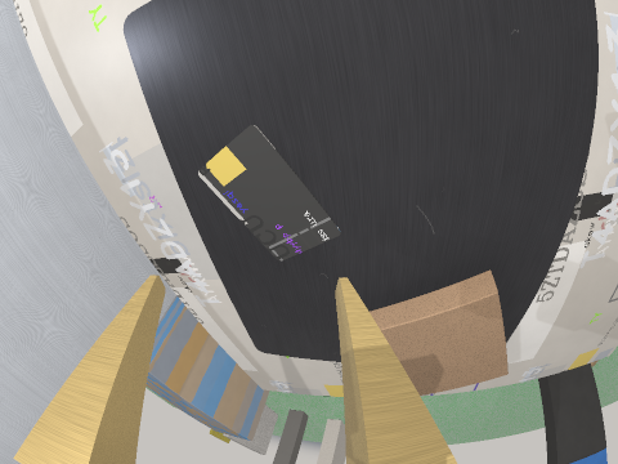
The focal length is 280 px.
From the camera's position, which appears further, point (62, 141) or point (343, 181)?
point (62, 141)

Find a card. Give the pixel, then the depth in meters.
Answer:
(268,196), 0.169 meters

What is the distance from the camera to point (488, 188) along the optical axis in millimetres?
138

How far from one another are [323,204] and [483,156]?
9.7 cm

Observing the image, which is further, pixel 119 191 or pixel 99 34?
pixel 119 191

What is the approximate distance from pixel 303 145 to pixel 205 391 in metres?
1.216

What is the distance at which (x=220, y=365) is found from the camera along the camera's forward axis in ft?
3.756

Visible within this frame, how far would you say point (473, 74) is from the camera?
10.4cm

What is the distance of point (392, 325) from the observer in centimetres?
19.3

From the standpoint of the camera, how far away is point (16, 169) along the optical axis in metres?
0.304

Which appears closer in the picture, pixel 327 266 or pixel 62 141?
pixel 327 266

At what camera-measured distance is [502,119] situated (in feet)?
0.372

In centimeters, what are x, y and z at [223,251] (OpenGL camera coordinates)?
(-6.6, -1.6, -20.9)

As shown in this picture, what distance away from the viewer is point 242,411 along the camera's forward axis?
1.222 metres

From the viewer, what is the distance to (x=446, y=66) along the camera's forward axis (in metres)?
0.106

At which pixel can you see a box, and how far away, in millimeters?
(448,335), 189 millimeters

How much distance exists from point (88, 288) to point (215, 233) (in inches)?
18.62

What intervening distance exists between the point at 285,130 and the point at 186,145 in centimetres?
6.5

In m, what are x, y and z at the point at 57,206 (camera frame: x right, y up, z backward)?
(-0.498, 0.052, -0.395)
